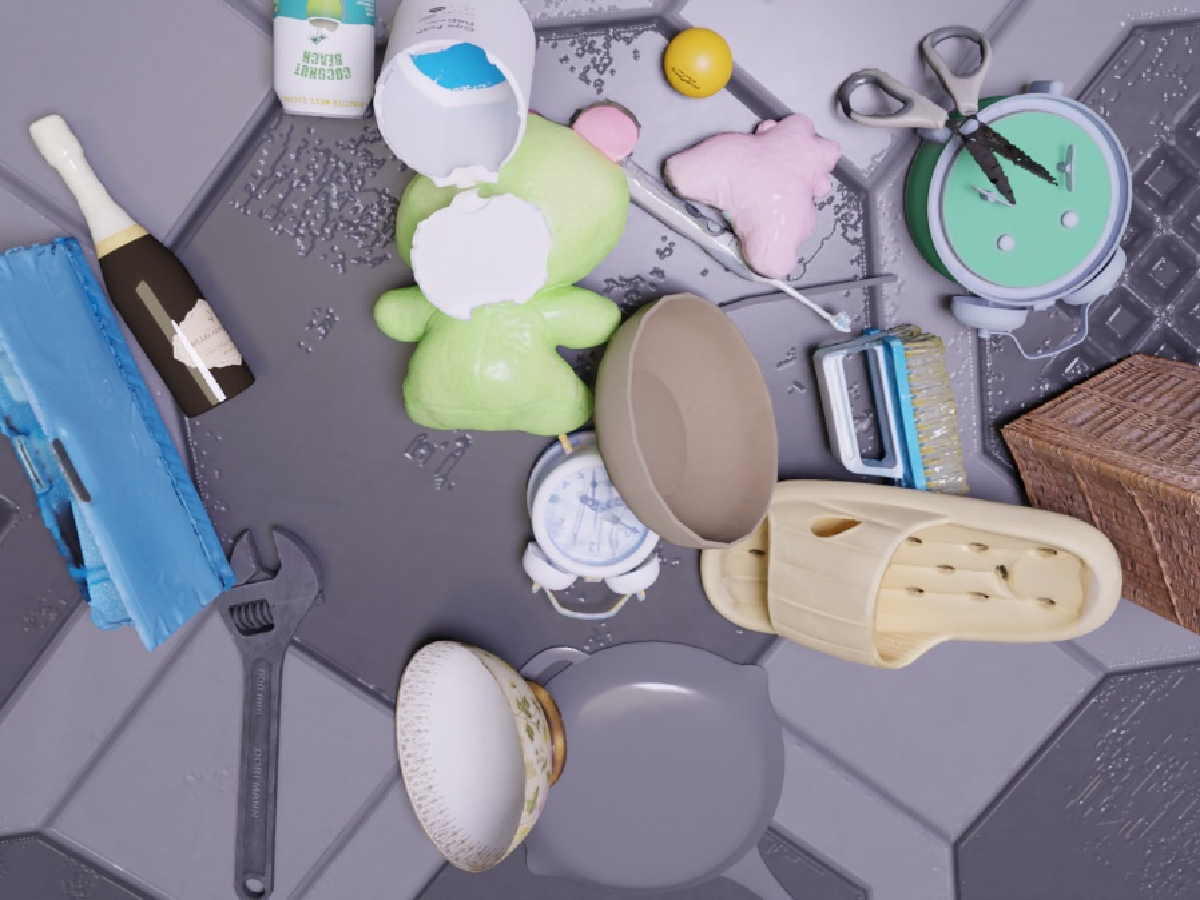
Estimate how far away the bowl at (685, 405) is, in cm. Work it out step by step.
Opposite edges: (685, 292), (685, 546)
True span ≈ 15.2 cm
Apparent span = 546 - 292 = 254 px
Focal length ≈ 1230 px
Depth = focal length × true span / apparent span = 1230 × 15.2 / 254 = 73.6 cm
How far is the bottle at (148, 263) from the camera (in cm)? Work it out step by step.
Opposite edges: (39, 118), (224, 402)
True span ≈ 19.7 cm
Apparent span = √((224 - 39)² + (402 - 118)²) = 339 px
Depth = focal length × true span / apparent span = 1230 × 19.7 / 339 = 71.5 cm
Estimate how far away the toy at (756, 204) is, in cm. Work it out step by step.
Opposite edges: (668, 157), (789, 276)
True span ≈ 10.1 cm
Apparent span = √((789 - 668)² + (276 - 157)²) = 170 px
Depth = focal length × true span / apparent span = 1230 × 10.1 / 170 = 73.1 cm
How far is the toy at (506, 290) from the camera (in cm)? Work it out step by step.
Opposite edges: (531, 113), (531, 434)
True span ≈ 18.6 cm
Apparent span = 434 - 113 = 321 px
Depth = focal length × true span / apparent span = 1230 × 18.6 / 321 = 71.3 cm
